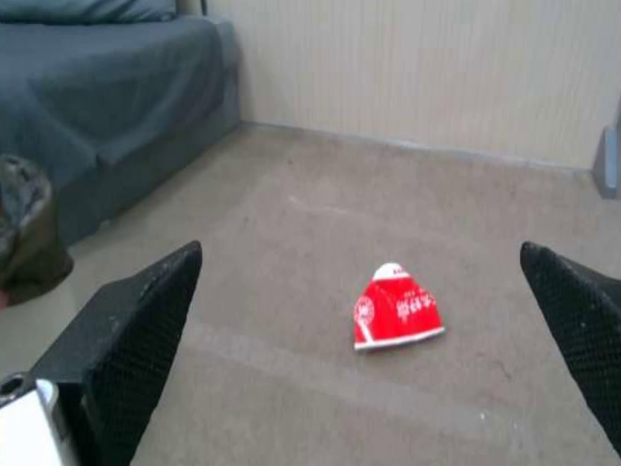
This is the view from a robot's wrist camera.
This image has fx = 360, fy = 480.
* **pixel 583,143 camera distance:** 43in
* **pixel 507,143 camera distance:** 46in
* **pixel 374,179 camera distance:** 43in
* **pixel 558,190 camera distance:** 40in
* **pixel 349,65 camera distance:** 50in
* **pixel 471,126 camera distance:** 47in
